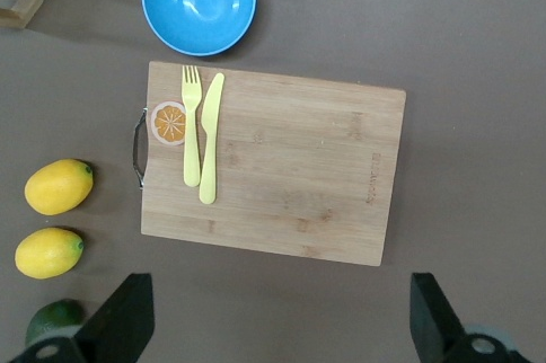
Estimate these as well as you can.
Input: Ignore everything else; how wide is the orange at pixel <167, 115>?
Output: It measures about 4.4 cm.
Input: what is distance of the orange at pixel <167, 115> to the camera
Output: 56.7 cm.
